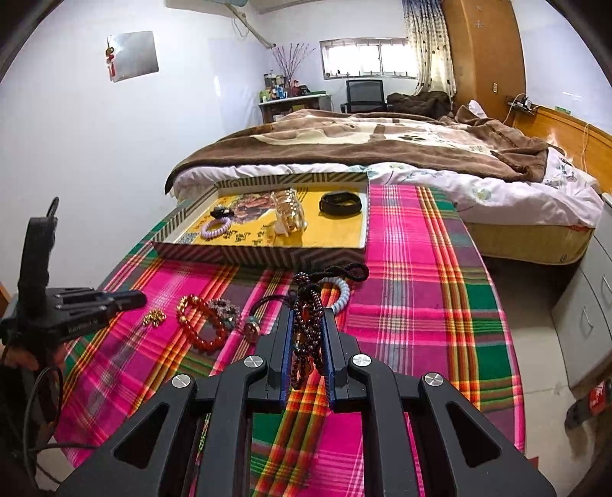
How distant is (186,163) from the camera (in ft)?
2.726

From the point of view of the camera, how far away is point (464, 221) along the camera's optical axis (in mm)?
567

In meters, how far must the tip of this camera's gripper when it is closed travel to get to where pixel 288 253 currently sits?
0.139

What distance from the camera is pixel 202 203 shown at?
442 mm

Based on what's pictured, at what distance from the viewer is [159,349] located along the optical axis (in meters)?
0.204

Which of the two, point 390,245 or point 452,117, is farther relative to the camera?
point 452,117

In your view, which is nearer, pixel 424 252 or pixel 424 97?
pixel 424 252

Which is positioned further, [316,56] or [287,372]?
[316,56]

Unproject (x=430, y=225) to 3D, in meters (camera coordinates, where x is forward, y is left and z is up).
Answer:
(0.309, -0.185, 0.046)

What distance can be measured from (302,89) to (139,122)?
77.15 inches

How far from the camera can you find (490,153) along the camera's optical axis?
2.560 feet

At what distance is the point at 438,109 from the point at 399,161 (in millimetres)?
1926

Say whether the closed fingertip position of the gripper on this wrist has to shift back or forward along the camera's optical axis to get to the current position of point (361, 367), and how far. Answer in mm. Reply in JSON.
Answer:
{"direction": "back", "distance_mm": 55}

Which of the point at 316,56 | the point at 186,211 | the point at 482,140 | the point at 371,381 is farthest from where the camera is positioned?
the point at 316,56

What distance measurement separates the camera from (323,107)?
226.8 centimetres

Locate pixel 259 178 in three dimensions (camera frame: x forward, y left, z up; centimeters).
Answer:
(46.2, 9.1, 16.1)

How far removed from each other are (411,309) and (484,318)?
8.1 cm

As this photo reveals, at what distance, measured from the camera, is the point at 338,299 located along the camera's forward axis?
224 millimetres

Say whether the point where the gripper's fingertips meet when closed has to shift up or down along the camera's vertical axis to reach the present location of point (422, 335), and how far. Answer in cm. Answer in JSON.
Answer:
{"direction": "down", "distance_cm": 3.4}

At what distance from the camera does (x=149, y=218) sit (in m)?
1.334

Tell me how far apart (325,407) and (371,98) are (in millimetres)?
2858

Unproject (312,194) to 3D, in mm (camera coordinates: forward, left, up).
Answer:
(425, -16, 116)

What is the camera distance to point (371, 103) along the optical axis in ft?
7.134

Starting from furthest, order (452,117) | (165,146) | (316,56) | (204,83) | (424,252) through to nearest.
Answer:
(316,56)
(452,117)
(204,83)
(165,146)
(424,252)

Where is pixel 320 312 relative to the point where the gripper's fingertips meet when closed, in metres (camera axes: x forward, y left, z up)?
(-0.011, -0.007, 0.008)

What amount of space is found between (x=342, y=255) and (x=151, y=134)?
1650mm

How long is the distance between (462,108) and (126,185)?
2.504 metres
